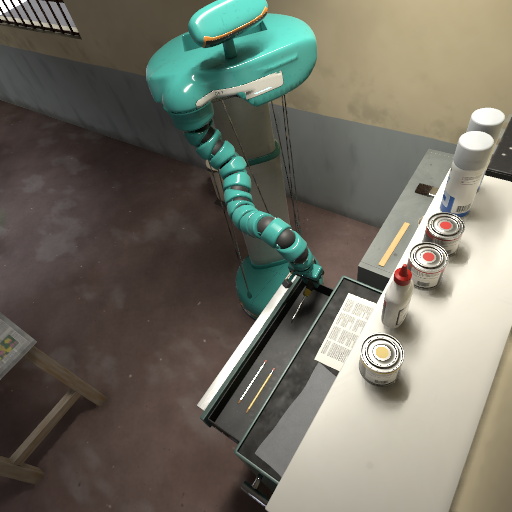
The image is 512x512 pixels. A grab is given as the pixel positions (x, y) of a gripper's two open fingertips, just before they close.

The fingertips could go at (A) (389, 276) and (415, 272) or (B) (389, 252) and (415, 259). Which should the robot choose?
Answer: A

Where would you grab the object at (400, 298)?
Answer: [[386, 274], [417, 282]]

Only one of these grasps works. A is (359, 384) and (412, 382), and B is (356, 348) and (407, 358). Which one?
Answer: B

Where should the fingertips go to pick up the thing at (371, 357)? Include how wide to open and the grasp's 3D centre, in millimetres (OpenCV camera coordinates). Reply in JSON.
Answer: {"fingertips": [[355, 352], [407, 366]], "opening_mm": 90, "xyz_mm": [225, 186, 712]}

